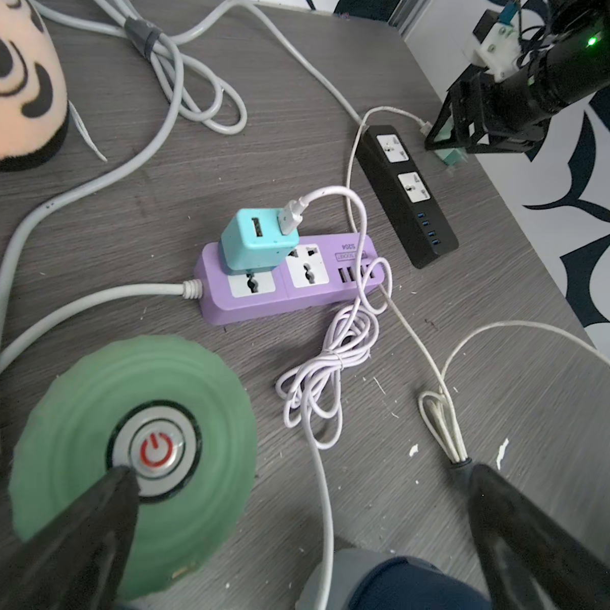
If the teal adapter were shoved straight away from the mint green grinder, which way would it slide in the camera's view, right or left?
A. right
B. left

A

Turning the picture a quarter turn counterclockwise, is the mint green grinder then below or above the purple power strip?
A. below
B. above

A

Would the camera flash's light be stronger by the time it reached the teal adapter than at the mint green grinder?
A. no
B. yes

A

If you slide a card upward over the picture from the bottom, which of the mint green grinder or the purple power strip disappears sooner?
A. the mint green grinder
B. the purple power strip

A

